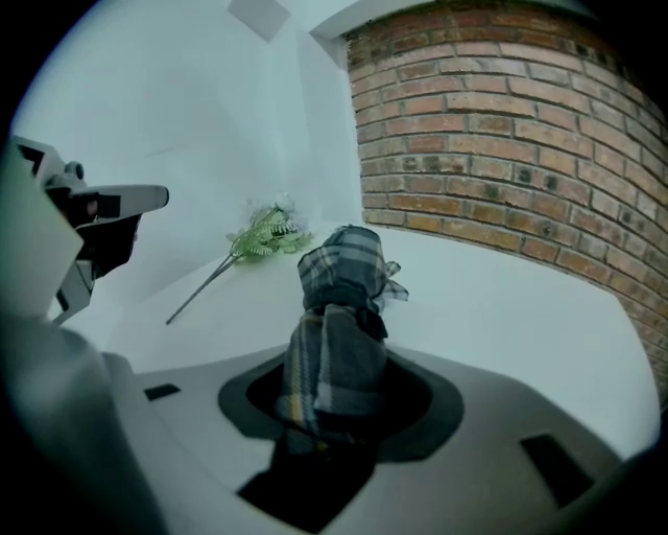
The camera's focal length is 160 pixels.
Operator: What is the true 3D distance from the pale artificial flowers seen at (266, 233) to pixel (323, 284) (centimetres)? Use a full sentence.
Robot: The straight-line distance between the pale artificial flowers seen at (266, 233) and pixel (323, 284) is 20.7 cm.
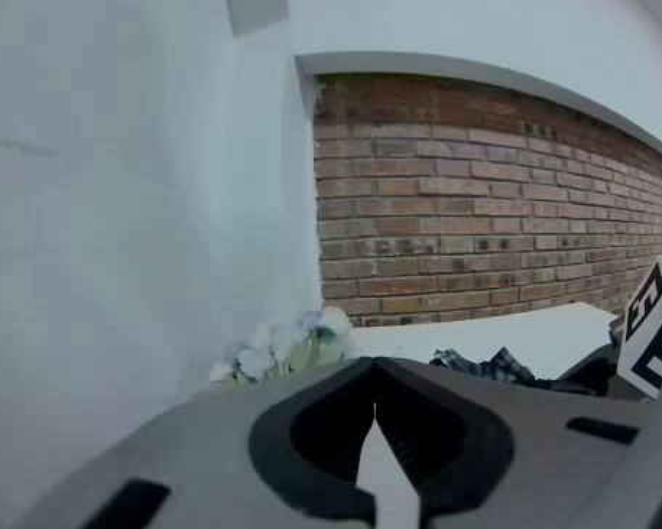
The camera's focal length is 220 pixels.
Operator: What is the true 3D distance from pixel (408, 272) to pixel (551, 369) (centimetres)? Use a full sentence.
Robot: The straight-line distance between pixel (408, 272) and pixel (551, 369) is 43.9 cm.
